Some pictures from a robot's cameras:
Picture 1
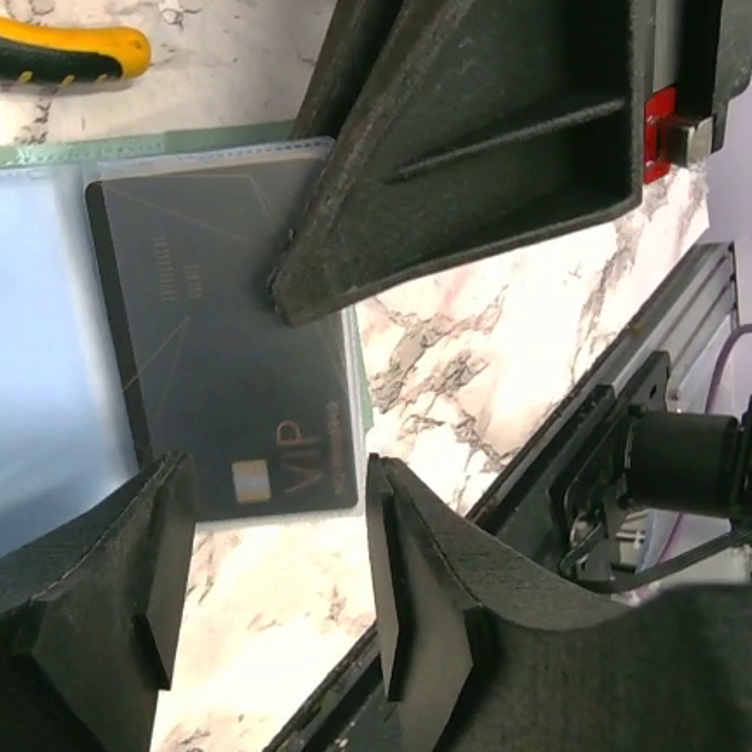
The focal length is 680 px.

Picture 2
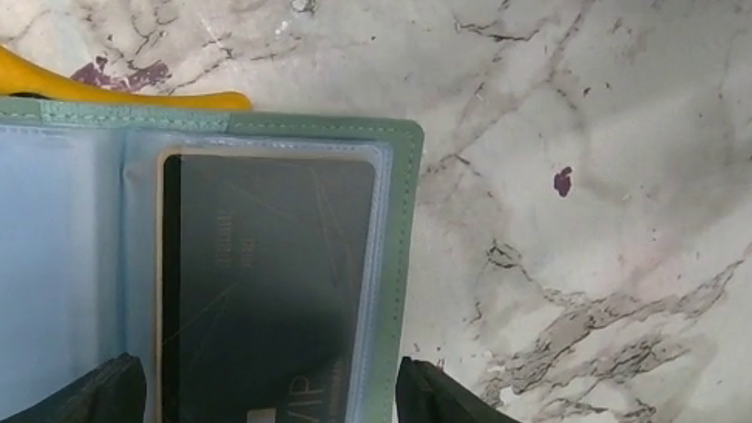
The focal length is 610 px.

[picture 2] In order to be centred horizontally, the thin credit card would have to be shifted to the right.
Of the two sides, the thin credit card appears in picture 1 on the left.
